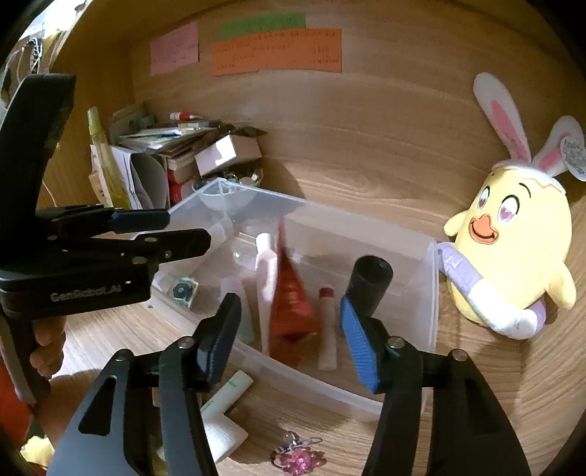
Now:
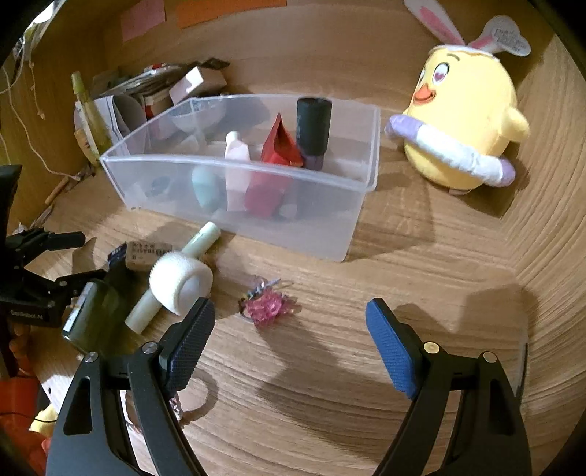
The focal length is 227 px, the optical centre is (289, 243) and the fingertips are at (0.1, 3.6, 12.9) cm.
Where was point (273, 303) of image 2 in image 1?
[302, 459]
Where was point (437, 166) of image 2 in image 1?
[477, 316]
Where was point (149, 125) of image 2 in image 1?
[176, 210]
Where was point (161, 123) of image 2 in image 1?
[189, 203]
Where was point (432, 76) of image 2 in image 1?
[498, 210]
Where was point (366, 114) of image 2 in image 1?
[420, 243]
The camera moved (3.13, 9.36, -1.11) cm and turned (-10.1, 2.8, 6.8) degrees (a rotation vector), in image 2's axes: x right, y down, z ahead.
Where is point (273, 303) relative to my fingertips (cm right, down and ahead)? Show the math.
In image 1: (302, 459)
Lens distortion: too large to triangulate
Estimated depth ~ 14.4 cm
Right of the camera ~ -1.0 cm
Down from the camera ~ 4.0 cm
Offset = (right, down, depth) - fingertips = (-1.0, 4.0, 14.4) - (0.1, 3.6, 12.9) = (-1.1, 0.4, 1.5) cm
Between the fingers? maybe
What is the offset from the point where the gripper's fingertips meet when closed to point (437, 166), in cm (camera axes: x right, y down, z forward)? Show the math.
In image 1: (477, 316)
Lens distortion: too large to triangulate
Estimated depth ~ 17.7 cm
Right of the camera ~ 14.4 cm
Down from the camera ~ -7.5 cm
Offset = (right, down, depth) - fingertips = (14.4, -7.5, 17.7) - (0.1, 3.6, 12.9) = (14.3, -11.1, 4.8) cm
Between the fingers? no
